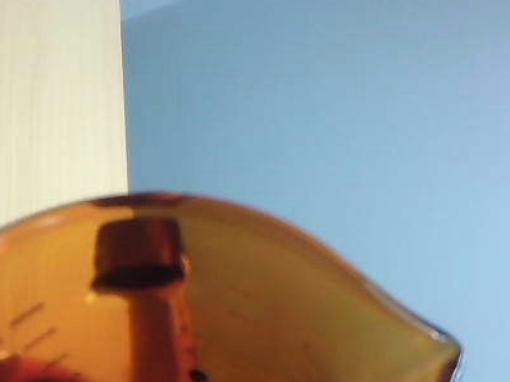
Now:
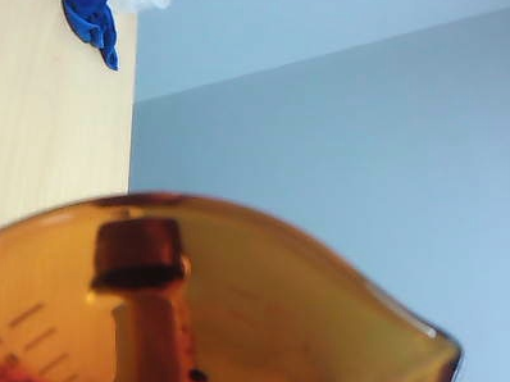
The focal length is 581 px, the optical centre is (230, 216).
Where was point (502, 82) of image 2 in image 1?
out of view
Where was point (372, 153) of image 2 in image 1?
[373, 53]
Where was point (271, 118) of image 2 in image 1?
[266, 24]
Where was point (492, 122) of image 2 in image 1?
[498, 10]
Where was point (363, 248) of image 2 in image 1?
[368, 153]
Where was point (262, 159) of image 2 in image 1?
[259, 69]
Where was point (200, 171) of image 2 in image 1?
[197, 86]
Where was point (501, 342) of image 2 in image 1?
[509, 236]
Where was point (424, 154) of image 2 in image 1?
[428, 50]
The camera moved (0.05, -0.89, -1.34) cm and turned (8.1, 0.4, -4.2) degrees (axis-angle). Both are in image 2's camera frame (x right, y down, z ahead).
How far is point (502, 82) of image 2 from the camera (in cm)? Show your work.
Same point in image 1: out of view, so can't triangulate
Estimated depth ≈ 192.7 cm
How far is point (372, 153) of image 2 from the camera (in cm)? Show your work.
Same point in image 1: (373, 53)
Lens distortion: small
Corrected for the turn = (373, 53) rotated by (-8.1, -0.4, 4.2) degrees = (373, 149)
Disparity in y = 149 - 153 = -4 px, too small to triangulate
Estimated depth ≈ 196.3 cm
